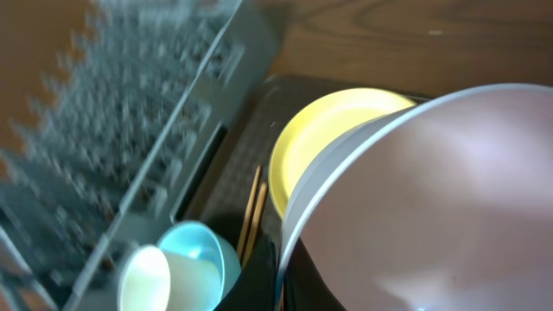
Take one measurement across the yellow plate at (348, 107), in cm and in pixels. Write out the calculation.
Physical size ≈ 16.4 cm
Opposite edges: (269, 184), (378, 89)
Apparent size = √((378 − 269)² + (184 − 89)²) = 145 px
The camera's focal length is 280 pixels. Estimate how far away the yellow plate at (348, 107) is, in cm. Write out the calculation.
Distance from the camera = focal length × physical size ÷ apparent size = 280 × 16.4 ÷ 145 = 31.7 cm
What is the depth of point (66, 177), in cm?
51.6
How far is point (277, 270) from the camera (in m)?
0.071
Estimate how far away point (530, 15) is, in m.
0.295
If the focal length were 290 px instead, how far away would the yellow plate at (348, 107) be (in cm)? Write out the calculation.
Distance from the camera = focal length × physical size ÷ apparent size = 290 × 16.4 ÷ 145 = 32.8 cm
